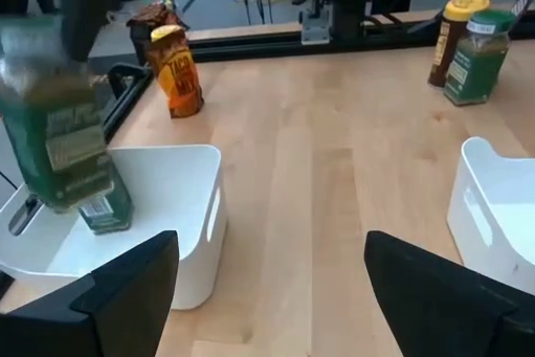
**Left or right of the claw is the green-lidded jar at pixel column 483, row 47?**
Right.

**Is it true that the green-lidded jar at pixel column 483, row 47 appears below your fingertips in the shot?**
No.

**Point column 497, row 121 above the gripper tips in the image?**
Yes.

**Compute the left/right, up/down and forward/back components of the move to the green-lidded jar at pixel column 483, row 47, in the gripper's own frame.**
Right: 27.4 cm, up: 8.0 cm, forward: 33.3 cm.

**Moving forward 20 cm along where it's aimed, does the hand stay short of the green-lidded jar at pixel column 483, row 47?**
Yes.

